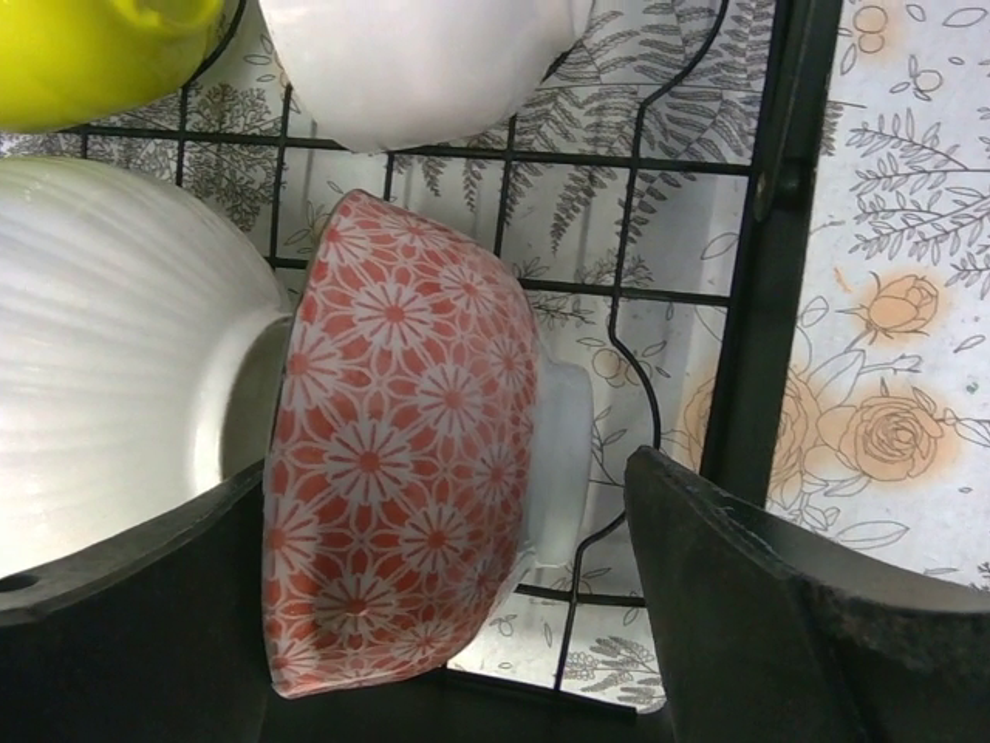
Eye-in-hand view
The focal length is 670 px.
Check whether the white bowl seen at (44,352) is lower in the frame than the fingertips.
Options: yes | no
no
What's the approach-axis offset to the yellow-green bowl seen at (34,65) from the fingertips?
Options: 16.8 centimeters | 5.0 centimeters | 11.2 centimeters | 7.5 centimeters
7.5 centimeters
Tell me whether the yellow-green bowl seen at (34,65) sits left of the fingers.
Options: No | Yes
Yes
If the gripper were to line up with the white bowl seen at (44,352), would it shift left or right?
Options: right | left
left
